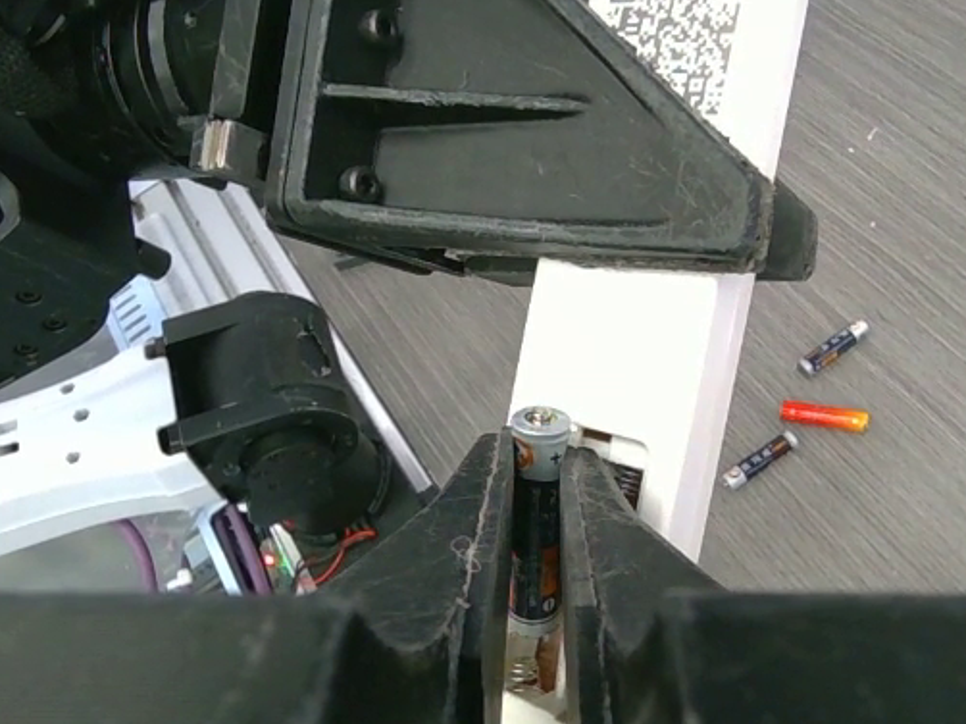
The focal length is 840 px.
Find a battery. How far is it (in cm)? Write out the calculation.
Position in the image: (539, 424)
Opposite edges: (539, 407), (539, 634)
Apparent size = 634 − 407 = 227 px
Physical size ≈ 3.9 cm
Depth = focal length × physical size / apparent size = 840 × 3.9 / 227 = 14.4 cm
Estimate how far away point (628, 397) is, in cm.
14.0
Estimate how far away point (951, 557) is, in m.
0.385
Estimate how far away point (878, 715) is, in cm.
3.1
